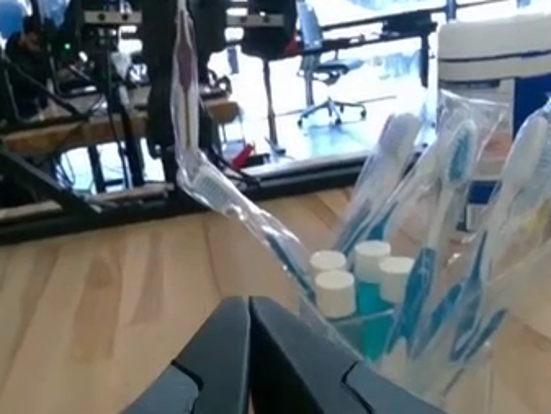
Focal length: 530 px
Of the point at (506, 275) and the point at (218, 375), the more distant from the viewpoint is the point at (506, 275).
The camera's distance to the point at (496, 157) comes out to 514 millimeters.
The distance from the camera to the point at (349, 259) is 360 millimeters.
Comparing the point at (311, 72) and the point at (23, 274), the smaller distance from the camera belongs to the point at (23, 274).
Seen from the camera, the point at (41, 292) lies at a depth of 548 millimeters.
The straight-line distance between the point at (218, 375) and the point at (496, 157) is 495 millimeters.
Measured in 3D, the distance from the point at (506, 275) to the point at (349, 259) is 133 millimeters.
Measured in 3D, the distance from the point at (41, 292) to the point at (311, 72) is 4090 millimeters.
